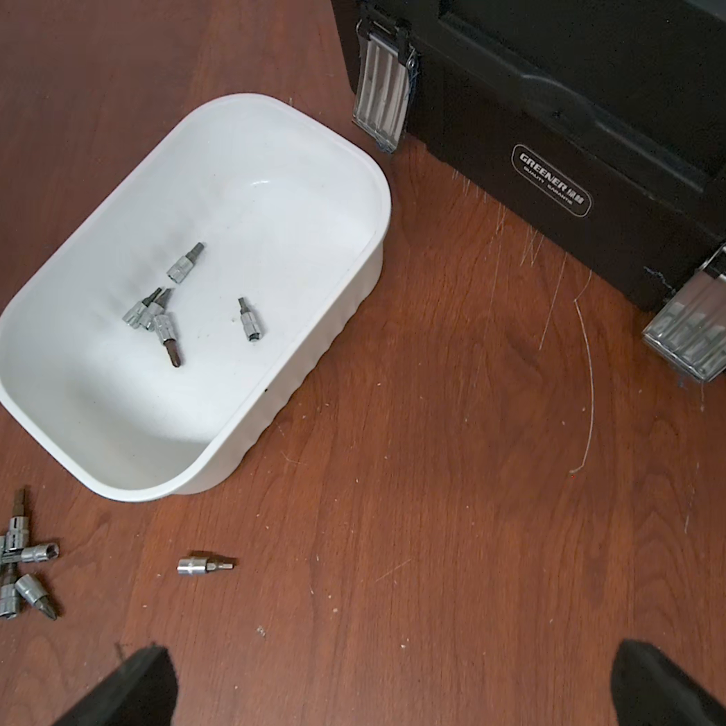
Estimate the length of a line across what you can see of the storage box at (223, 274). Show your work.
True span ~ 24.4 cm
Opposite edges: (55, 458), (346, 140)
Apparent span = sqrt((346 - 55)**2 + (458 - 140)**2) = 431 px
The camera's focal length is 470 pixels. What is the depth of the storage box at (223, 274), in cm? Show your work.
Depth = focal length * true span / apparent span = 470 * 24.4 / 431 = 26.6 cm
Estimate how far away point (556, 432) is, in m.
0.302
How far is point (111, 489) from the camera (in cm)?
24.5
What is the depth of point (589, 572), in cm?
27.8
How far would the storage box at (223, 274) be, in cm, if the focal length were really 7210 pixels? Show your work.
Depth = focal length * true span / apparent span = 7210 * 24.4 / 431 = 408.2 cm
